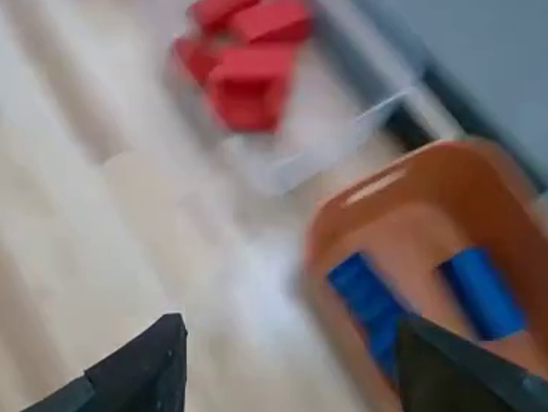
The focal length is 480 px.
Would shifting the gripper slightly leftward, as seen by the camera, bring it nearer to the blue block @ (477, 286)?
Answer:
No
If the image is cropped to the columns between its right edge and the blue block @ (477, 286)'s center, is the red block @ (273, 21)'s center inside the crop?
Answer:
No
